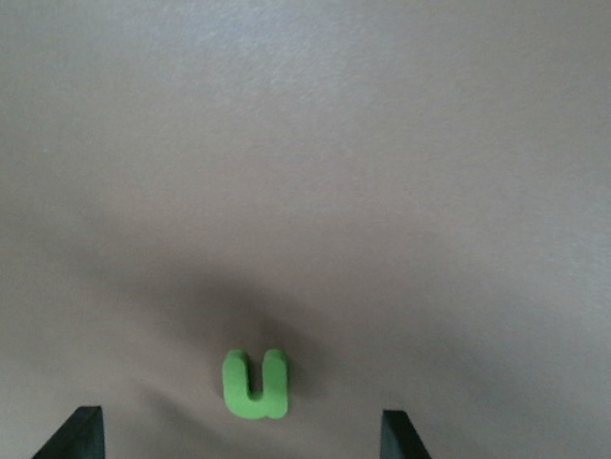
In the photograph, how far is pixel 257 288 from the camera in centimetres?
17.3

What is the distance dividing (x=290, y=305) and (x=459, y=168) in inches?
2.97

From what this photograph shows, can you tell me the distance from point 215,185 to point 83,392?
9.7 cm

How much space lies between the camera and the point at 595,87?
16.3cm

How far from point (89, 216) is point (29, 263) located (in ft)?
0.101

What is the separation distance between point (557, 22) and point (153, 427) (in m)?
0.202

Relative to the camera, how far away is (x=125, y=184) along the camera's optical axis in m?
0.168

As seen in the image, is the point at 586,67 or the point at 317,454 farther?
the point at 317,454

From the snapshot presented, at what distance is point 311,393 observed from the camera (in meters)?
0.179

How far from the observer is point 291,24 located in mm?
161

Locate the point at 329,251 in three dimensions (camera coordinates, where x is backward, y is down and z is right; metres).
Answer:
(-0.171, 0.008, 0.008)

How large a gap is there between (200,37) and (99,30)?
0.035 metres

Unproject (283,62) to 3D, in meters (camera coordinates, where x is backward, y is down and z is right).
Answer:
(-0.162, -0.056, -0.008)

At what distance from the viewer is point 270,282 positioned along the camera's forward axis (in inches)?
6.79

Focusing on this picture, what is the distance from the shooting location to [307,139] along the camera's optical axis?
0.166 meters

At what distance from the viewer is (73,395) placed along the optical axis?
18.0cm

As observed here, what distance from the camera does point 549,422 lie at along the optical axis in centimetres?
17.9

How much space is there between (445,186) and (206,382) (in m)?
0.113

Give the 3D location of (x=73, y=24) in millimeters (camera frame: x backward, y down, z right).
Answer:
(-161, -70, -79)
